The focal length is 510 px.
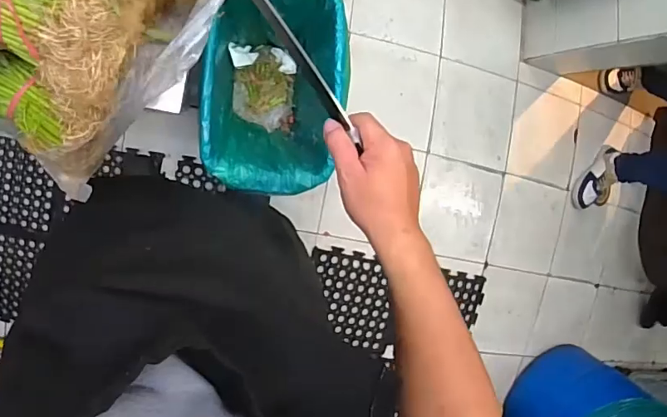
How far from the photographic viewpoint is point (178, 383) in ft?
0.905

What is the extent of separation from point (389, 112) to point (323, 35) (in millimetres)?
559

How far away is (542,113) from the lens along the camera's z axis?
168.4 cm

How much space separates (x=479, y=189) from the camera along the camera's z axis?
1.641 meters

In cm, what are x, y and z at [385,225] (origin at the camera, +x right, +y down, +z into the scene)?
(5.2, 1.6, 51.2)

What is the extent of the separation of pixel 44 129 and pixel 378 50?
1230mm

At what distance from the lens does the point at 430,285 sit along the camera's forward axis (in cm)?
49.9

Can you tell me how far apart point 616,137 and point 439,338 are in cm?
167.8

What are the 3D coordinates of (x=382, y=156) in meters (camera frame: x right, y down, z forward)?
(0.050, -0.051, 0.514)

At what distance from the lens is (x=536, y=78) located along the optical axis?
1.662 metres

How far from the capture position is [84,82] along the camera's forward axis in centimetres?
37.5

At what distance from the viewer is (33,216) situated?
131.1 cm

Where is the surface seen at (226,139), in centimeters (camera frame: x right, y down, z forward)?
(-22.7, -14.9, 107.8)

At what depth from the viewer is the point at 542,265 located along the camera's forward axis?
178.8 cm

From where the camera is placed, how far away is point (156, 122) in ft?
4.636
